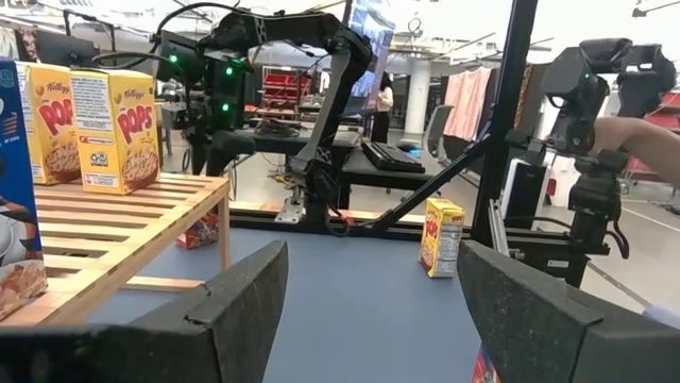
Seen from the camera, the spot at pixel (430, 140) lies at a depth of 365.3 cm.
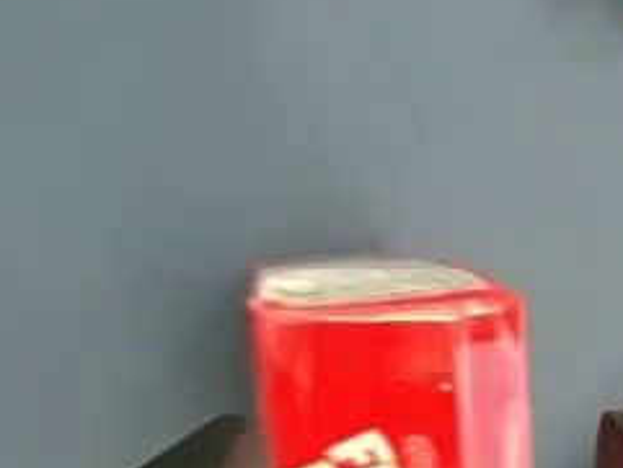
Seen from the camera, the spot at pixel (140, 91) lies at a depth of 24.4 cm.
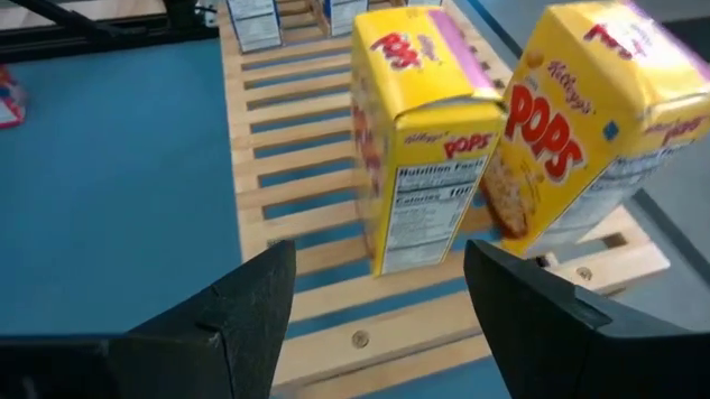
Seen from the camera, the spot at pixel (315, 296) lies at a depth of 21.2 cm.
